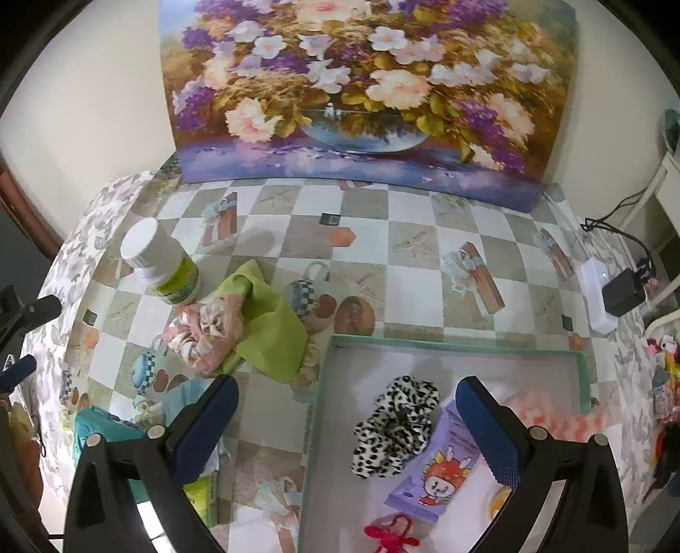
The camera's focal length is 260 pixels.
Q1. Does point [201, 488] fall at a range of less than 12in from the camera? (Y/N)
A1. Y

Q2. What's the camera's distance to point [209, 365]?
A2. That's 221mm.

